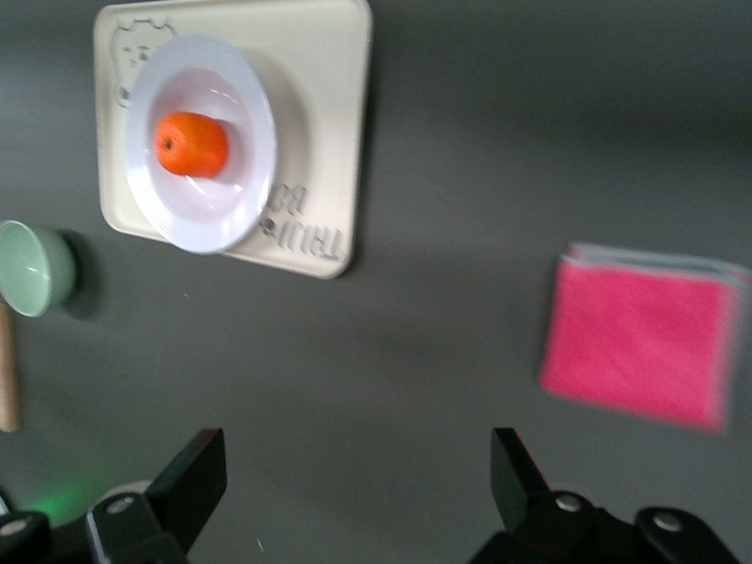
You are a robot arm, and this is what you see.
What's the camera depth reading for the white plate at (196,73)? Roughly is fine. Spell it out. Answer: fifty centimetres
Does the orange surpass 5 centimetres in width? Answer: yes
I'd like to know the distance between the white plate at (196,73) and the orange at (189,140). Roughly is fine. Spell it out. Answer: eleven centimetres
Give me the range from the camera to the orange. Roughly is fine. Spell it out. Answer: forty-five centimetres
